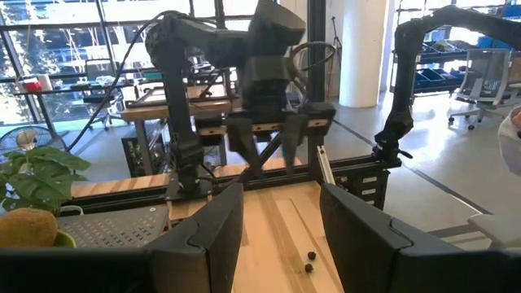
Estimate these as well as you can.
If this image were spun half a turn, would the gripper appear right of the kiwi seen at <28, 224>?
no
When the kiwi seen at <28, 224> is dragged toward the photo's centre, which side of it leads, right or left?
right
